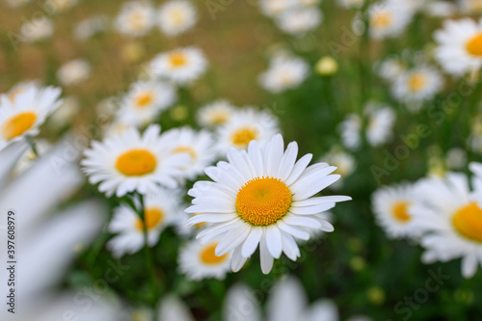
Query: distance from the out-of-focus white flower @ <179, 65> to the daisy flower @ <263, 201> in centimetres?
Result: 30.6
Query: How much jaw opening does the yellow pollen disc @ <263, 200> require in centimetres?
Result: 1.9
Query: For a two-finger grasp, how wide is the daisy flower @ <263, 201> in centimetres?
Result: 5.2
Query: How long is the out-of-focus white flower @ <179, 65> in centimetres?
Result: 4.3
